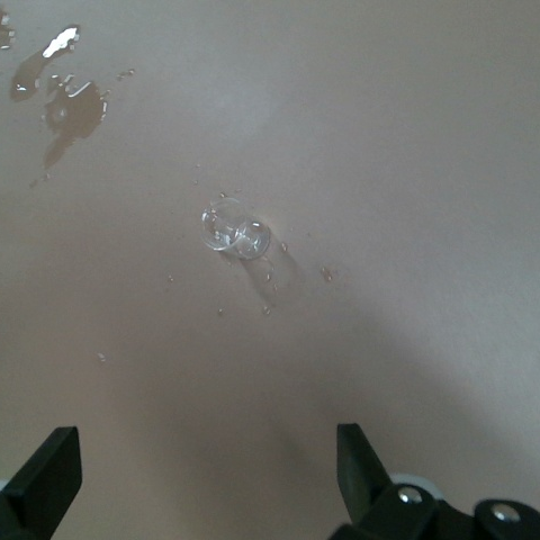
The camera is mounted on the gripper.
Query: Sideways distance, fingertips to the cup seen at [234, 232]?
Result: Right by 0.4 in.
Query: What distance along the pointing axis separates the jaws from the cup seen at [234, 232]?
Result: 12.3 in.
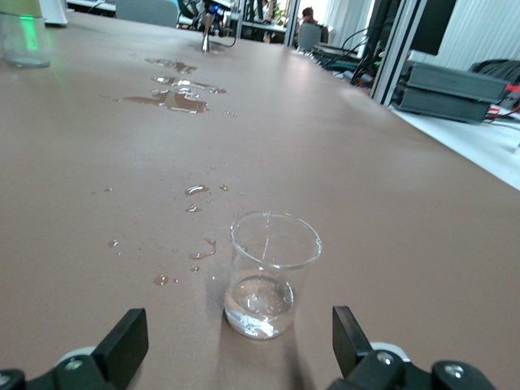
Query: What distance along the pointing axis separates the jaws from the cup seen at [240, 329]?
Result: 0.9 in.
